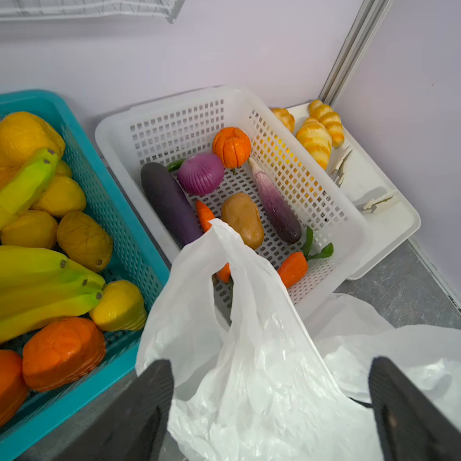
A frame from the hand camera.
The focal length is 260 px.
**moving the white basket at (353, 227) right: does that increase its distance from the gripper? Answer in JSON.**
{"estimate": true}

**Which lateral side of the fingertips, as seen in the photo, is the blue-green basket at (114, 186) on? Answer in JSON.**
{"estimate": "left"}

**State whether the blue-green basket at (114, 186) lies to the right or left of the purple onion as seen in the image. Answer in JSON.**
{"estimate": "left"}

